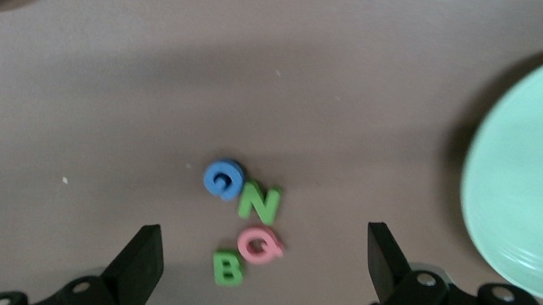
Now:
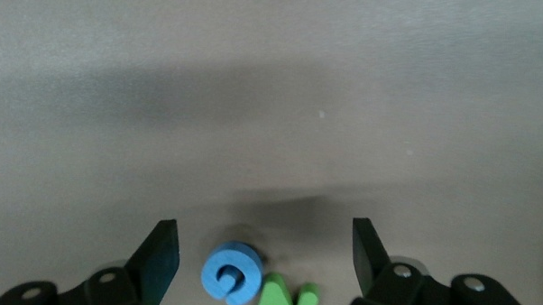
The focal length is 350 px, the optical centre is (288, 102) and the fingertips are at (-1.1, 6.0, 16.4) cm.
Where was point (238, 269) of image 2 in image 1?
[227, 176]
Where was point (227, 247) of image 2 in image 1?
[221, 161]
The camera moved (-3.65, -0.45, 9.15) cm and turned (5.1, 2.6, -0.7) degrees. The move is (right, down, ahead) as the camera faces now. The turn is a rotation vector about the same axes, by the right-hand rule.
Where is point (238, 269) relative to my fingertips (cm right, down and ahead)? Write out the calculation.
Same point in image 1: (227, 176)
Lens distortion: small
Corrected for the turn = (227, 176) rotated by (-5.1, -2.6, 0.7) degrees = (208, 209)
Shift in y = 209 - 269 = -60 px
Pixels from centre = 209 - 102 = 107 px
Depth = (focal length * move down - pixels from centre * move ahead) / shift = (350 * (-0.45) - 107 * 9.15) / (-60) = (-157.5 - 979.05) / (-60) = -1136.55 / (-60) = 18.9 cm
Right of the camera = (x - centre x) * depth / focal length = (238 - 288) * 18.9 / 350 = -2.7 cm
Down from the camera = (y - centre y) * depth / focal length = (269 - 102) * 18.9 / 350 = 9.0 cm
Offset = (right, down, depth) - fingertips = (-2.7, 9.0, 18.9) - (-1.1, 6.0, 16.4) = (-1.6, 3.0, 2.5) cm
Between the fingers? no
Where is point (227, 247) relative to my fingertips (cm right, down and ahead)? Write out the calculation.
Same point in image 1: (221, 161)
Lens distortion: small
Corrected for the turn = (221, 161) rotated by (-5.1, -2.6, 0.7) degrees = (202, 193)
Shift in y = 193 - 247 = -54 px
Pixels from centre = 193 - 102 = 91 px
Depth = (focal length * move down - pixels from centre * move ahead) / shift = (350 * (-0.45) - 91 * 9.15) / (-54) = (-157.5 - 832.65) / (-54) = -990.15 / (-54) = 18.3 cm
Right of the camera = (x - centre x) * depth / focal length = (227 - 288) * 18.3 / 350 = -3.2 cm
Down from the camera = (y - centre y) * depth / focal length = (247 - 102) * 18.3 / 350 = 7.6 cm
Offset = (right, down, depth) - fingertips = (-3.2, 7.6, 18.3) - (-1.1, 6.0, 16.4) = (-2.1, 1.6, 1.9) cm
Between the fingers? no
